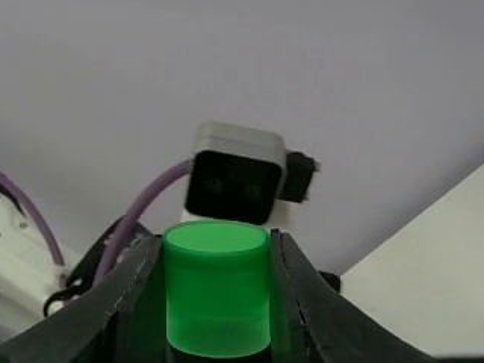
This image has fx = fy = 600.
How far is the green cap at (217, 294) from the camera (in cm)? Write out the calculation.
Actual size ≈ 3.1 cm
Endpoints: (217, 221), (217, 357)
Size in pixels = 357 - 221 = 136 px
Depth = focal length × actual size / size in pixels = 600 × 3.1 / 136 = 13.7 cm
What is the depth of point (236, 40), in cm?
72.2
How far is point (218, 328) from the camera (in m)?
0.132
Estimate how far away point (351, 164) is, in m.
0.784
